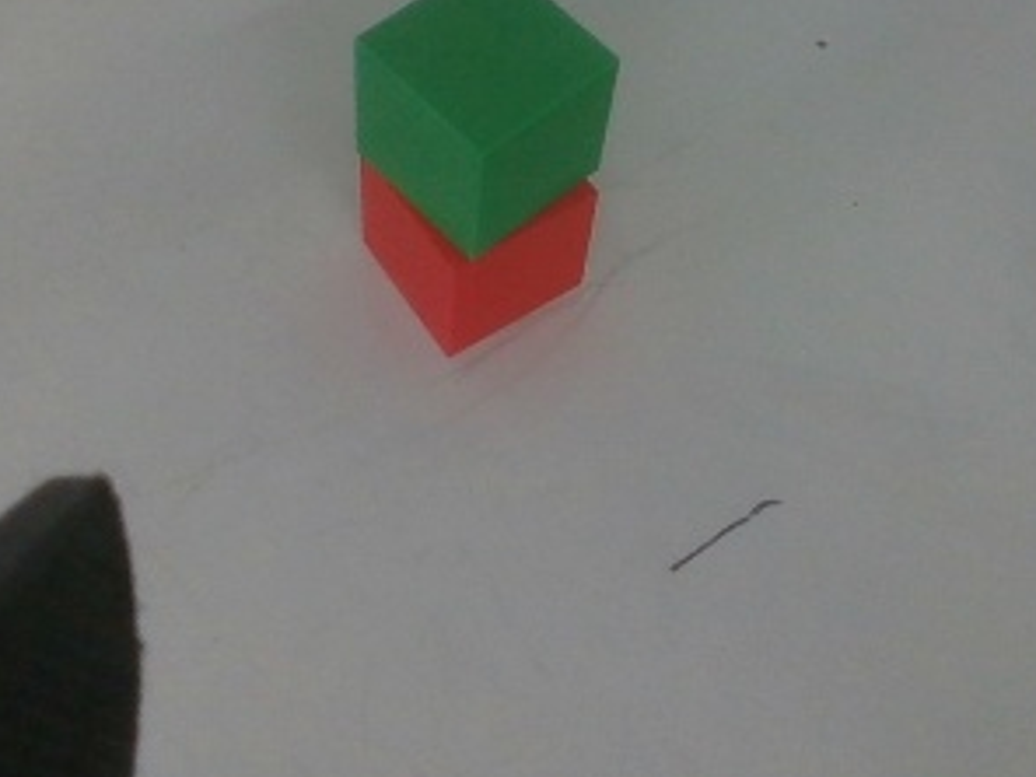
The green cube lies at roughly 412 mm from the camera.
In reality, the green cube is 69 mm wide.
